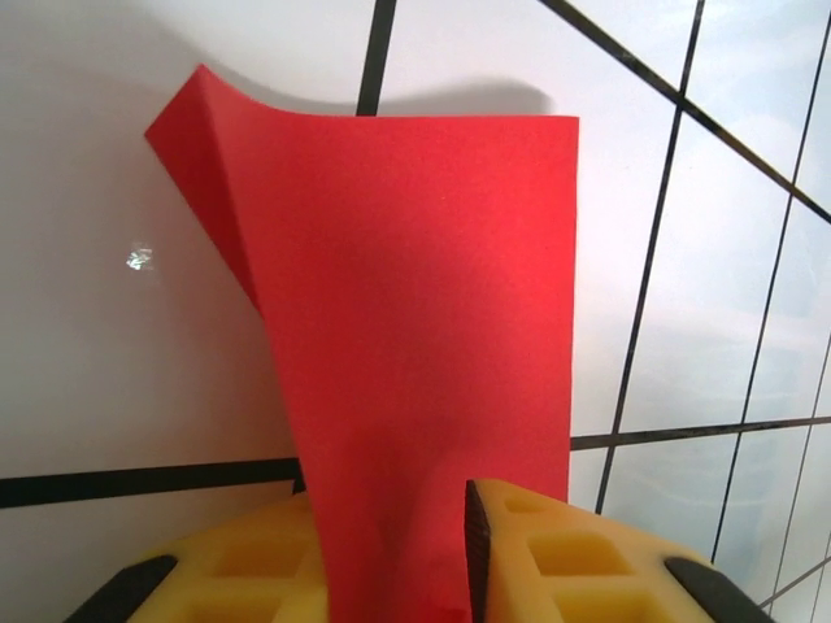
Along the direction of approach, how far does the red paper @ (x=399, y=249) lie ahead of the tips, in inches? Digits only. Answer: 0.5
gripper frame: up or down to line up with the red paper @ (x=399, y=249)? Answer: up
